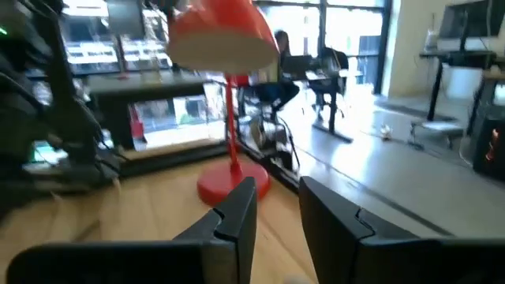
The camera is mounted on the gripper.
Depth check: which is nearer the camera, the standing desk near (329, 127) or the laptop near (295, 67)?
laptop
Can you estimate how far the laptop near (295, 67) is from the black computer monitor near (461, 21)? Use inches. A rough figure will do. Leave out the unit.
76
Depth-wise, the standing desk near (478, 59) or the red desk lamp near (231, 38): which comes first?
red desk lamp
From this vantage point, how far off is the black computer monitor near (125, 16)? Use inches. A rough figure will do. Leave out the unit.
37
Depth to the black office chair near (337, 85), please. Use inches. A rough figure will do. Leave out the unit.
129
